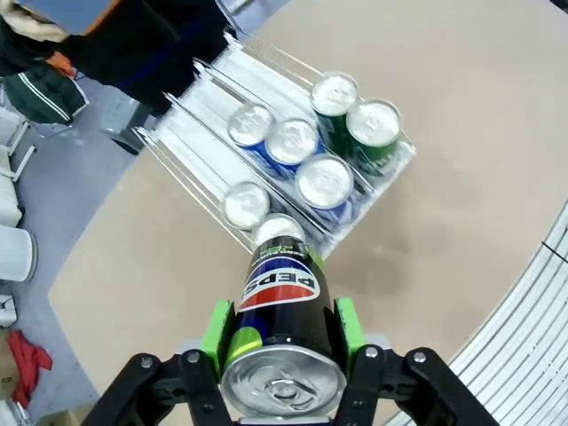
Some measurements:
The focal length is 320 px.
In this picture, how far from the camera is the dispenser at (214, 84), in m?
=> 0.519 metres.
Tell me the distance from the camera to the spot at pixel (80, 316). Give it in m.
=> 0.519 metres.
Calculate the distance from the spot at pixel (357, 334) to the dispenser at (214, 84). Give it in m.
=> 0.511 metres.
